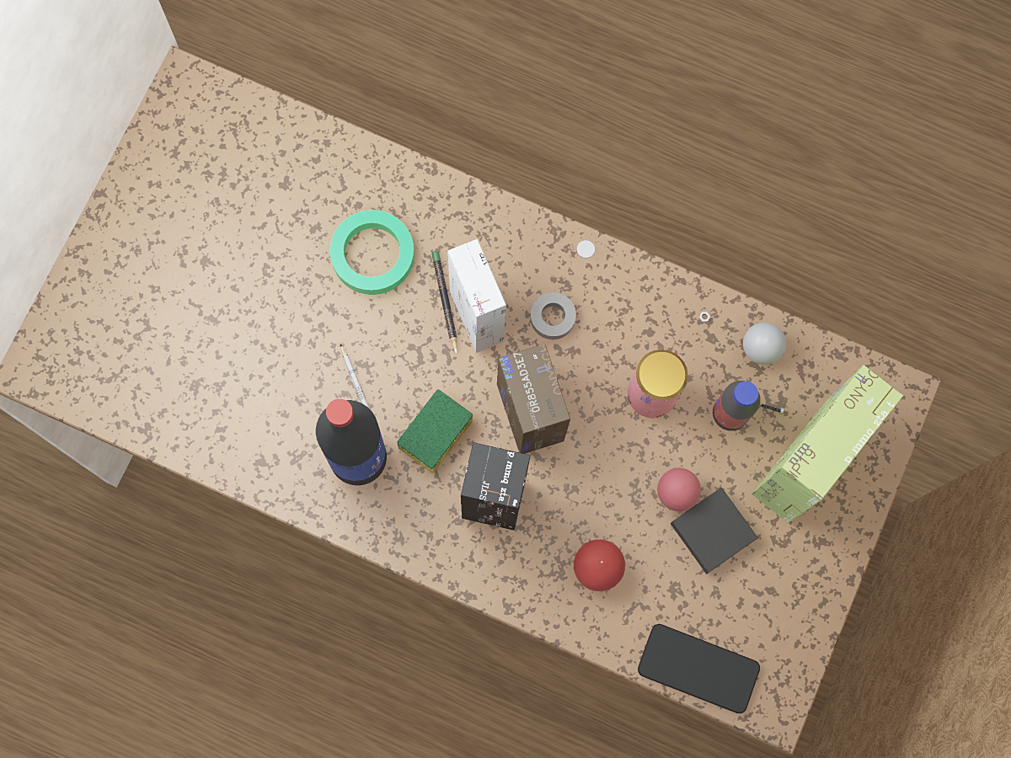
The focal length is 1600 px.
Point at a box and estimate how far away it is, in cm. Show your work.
Position in the image: (827, 445)
Edge pixels: (805, 427), (850, 462)
Size in the image = √((850 - 805)² + (462 - 427)²) = 57 px
Actual size ≈ 7.0 cm
Depth = focal length · actual size / size in the image = 1600 · 7.0 / 57 = 196.5 cm
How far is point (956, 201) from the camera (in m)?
3.062
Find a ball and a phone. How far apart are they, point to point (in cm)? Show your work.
Ball: pixel (679, 489), depth ≈ 205.7 cm
Phone: pixel (698, 668), depth ≈ 205.5 cm
Gap across the image ≈ 23.0 cm
Depth gap = 205.7 - 205.5 = 0.2 cm
Straight-line distance = √(gap across the image² + depth gap²) = √(23.0² + 0.2²) = 23.0 cm
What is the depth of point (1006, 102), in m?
3.109
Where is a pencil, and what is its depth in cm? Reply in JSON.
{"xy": [354, 377], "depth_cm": 213.0}
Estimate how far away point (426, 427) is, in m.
2.084
